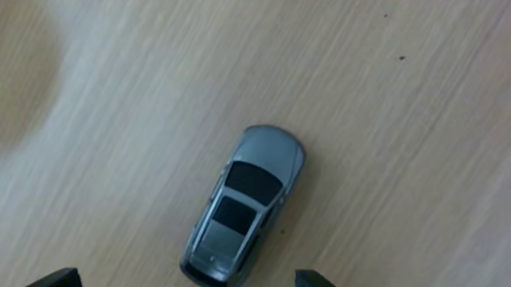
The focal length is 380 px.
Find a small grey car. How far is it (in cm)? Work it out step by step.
Position in the image: (242, 208)
Edges: (203, 285), (283, 129)
Apparent size = sqrt((283 - 203)^2 + (285 - 129)^2) = 175 px
True size: about 6.4 cm
Distance from the camera = focal length * true size / apparent size = 380 * 6.4 / 175 = 13.9 cm
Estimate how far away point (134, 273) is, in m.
0.166
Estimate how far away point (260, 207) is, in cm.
13.4
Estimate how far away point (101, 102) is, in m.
0.176
